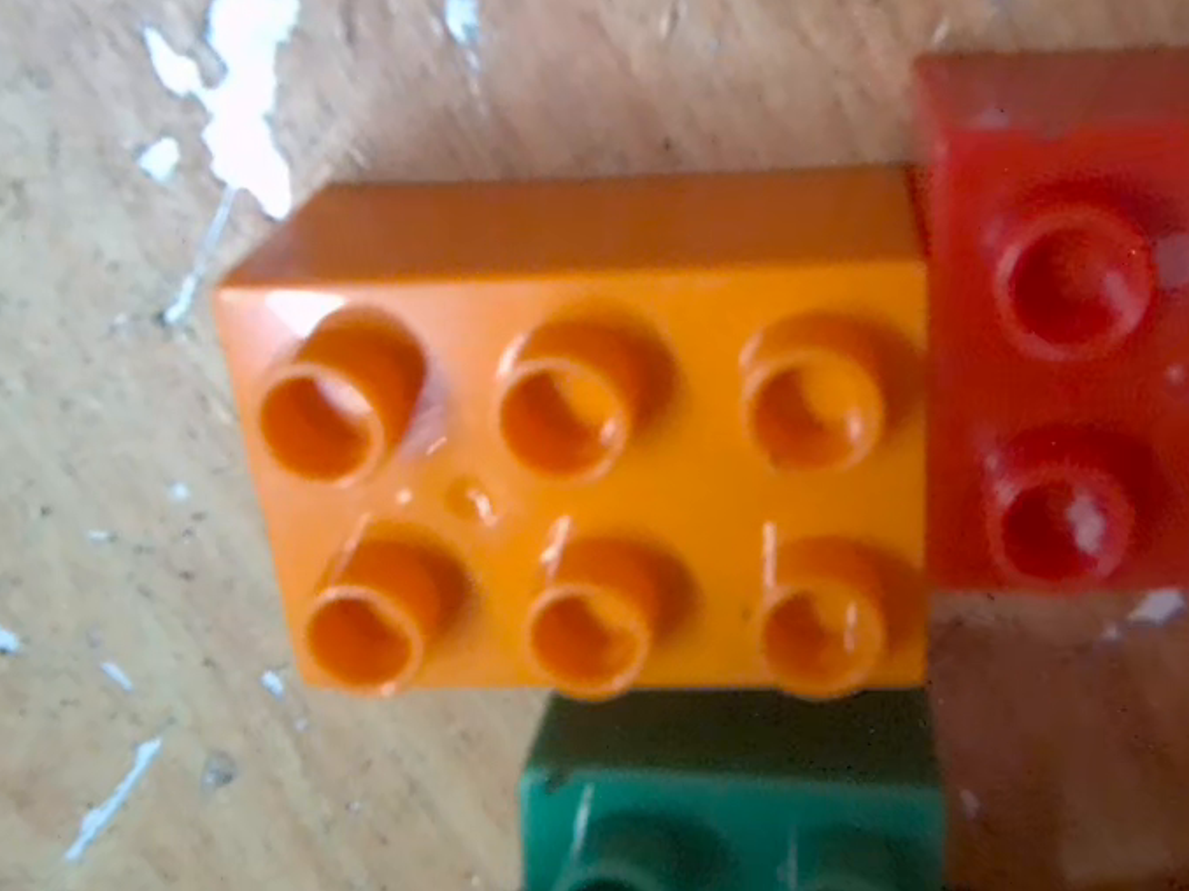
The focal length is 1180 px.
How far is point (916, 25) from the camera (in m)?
0.089
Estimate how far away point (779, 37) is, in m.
0.090
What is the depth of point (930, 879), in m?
0.083
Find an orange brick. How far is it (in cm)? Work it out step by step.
Location: (577, 395)
Edge pixels: (246, 432), (921, 432)
Apparent size = 921 − 246 = 675 px
Actual size ≈ 4.5 cm
Distance = focal length × actual size / apparent size = 1180 × 4.5 / 675 = 7.9 cm
